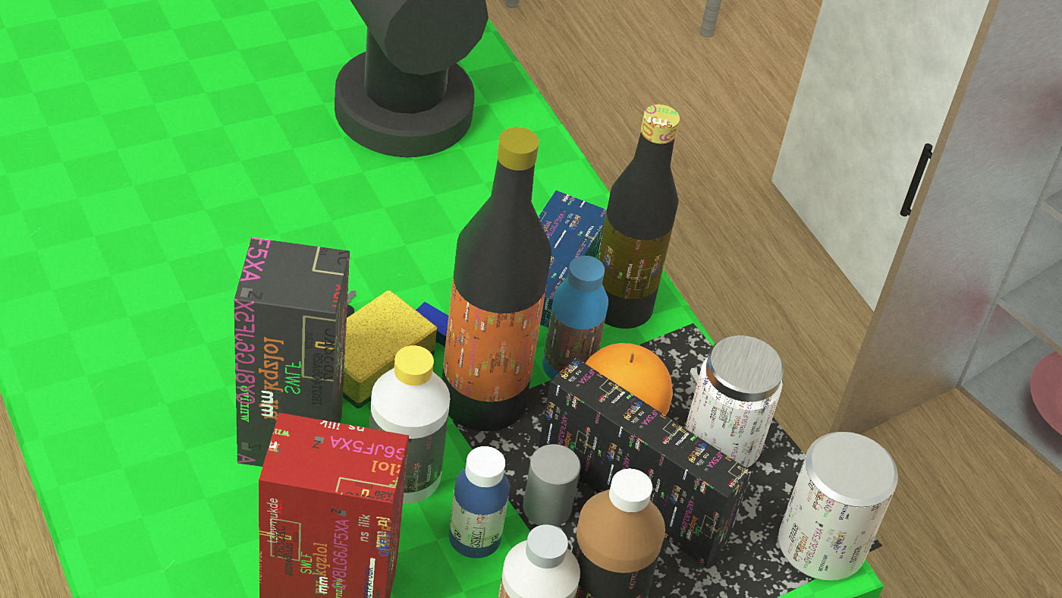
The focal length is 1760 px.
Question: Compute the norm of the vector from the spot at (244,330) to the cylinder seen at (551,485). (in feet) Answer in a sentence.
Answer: From the spot at (244,330) to the cylinder seen at (551,485) it is 0.9 feet.

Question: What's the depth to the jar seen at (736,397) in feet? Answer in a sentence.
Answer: From where the picture was taken, the jar seen at (736,397) is about 4.7 feet away.

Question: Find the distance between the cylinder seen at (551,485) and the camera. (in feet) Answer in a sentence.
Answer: The distance between the camera and the cylinder seen at (551,485) comes out to 4.6 feet.

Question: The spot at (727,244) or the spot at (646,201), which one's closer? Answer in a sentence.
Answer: In this photo, of the spot at (646,201) and the spot at (727,244), the one closer to the camera is the spot at (646,201).

